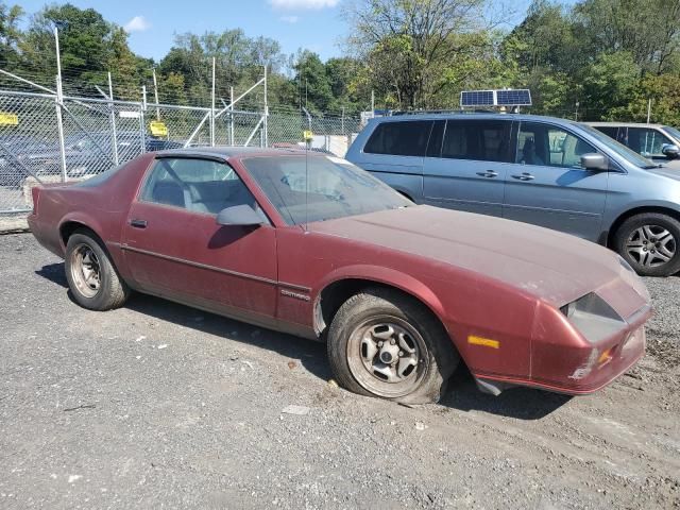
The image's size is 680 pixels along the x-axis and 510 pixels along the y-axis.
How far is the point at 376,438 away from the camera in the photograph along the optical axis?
3031 millimetres

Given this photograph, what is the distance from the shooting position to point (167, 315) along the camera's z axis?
197 inches

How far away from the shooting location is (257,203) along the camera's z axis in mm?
3900

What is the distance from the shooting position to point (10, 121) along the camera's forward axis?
30.9 ft

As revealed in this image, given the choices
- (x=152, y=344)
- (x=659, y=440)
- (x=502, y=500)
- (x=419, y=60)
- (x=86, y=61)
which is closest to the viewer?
(x=502, y=500)

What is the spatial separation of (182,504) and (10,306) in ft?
11.6

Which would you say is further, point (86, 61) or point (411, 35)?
point (86, 61)

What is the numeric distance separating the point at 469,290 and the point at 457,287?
0.06 metres

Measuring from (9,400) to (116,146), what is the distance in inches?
349

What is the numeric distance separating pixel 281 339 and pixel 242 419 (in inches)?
49.1

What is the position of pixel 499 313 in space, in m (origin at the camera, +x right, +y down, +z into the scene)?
(0.79, 0.29, 2.91)

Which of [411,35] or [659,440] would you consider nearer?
[659,440]

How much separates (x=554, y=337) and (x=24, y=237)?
791 cm

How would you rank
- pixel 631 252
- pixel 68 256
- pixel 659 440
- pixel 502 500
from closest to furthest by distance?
pixel 502 500
pixel 659 440
pixel 68 256
pixel 631 252

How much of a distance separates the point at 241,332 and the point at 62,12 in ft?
256

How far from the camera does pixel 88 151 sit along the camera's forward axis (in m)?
12.0

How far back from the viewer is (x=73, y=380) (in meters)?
3.69

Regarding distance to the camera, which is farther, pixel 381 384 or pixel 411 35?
pixel 411 35

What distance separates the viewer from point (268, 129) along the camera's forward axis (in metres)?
17.6

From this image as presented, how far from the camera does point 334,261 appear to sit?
3.47 meters

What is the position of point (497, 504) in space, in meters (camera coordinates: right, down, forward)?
(0.67, 1.06, 2.52)

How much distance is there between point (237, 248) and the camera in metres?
3.88

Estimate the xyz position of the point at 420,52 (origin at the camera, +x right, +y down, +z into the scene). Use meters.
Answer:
(2.52, -6.37, 18.56)
